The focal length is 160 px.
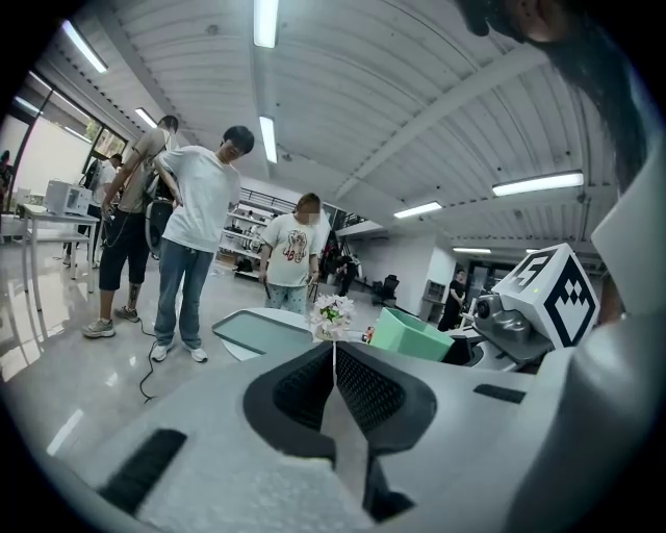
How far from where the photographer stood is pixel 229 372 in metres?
0.06

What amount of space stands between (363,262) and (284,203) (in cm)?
356.7

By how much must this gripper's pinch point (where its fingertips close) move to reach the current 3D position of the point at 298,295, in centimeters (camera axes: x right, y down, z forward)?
(-32.1, 21.5, 125.8)

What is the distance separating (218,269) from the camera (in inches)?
114.89

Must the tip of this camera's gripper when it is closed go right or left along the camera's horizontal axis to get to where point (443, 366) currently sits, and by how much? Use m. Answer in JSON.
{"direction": "right", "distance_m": 0.044}

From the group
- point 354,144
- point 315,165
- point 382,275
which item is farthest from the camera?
point 382,275

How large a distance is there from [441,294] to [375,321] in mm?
2979

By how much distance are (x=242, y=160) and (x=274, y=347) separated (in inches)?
172.97

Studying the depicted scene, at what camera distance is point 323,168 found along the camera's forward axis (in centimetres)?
300.6

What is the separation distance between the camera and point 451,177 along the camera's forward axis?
2.04 m

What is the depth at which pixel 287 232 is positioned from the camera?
1217 mm

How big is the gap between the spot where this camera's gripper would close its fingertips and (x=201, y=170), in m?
1.13

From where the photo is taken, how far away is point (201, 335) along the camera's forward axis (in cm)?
114.4

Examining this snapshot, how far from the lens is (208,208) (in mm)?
768

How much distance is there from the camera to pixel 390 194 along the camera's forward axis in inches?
130.54

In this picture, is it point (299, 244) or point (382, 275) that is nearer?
point (299, 244)

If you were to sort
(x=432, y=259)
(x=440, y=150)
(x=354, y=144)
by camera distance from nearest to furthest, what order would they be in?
(x=440, y=150) → (x=354, y=144) → (x=432, y=259)

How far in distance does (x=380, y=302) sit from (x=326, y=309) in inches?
180.02

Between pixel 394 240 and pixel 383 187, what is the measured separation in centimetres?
254.5

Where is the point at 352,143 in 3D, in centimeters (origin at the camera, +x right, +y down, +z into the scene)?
(29.7, -191.5, 209.1)

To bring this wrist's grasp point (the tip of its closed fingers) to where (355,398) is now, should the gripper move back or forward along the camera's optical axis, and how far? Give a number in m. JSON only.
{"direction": "back", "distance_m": 0.033}

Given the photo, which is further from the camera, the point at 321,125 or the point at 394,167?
the point at 394,167

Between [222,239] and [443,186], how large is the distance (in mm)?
4682

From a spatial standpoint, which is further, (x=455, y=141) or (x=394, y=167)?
(x=394, y=167)

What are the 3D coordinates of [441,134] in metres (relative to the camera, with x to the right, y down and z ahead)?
(1.337, -1.610, 1.366)

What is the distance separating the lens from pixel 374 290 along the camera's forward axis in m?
5.16

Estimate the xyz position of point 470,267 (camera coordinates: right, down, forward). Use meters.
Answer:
(5.049, 0.071, 4.684)
